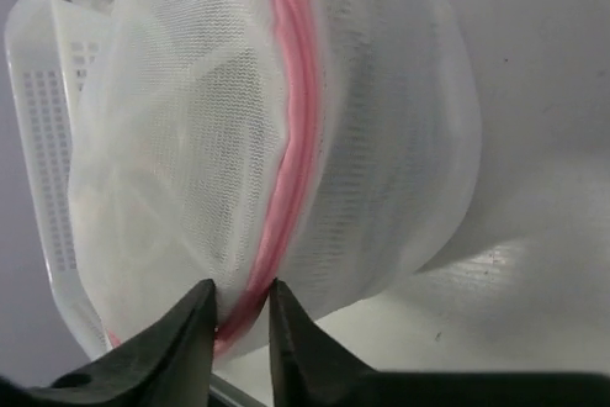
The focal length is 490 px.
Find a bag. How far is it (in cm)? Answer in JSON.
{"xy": [277, 122], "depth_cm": 13.2}
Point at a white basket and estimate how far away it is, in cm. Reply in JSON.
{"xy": [72, 24], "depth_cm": 36.3}
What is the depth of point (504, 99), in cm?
19.9
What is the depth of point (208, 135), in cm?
15.1
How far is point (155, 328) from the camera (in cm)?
10.3
